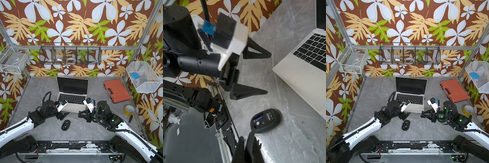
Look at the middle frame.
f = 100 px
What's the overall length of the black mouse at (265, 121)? 3.9 in
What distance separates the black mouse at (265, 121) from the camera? 11.7 in
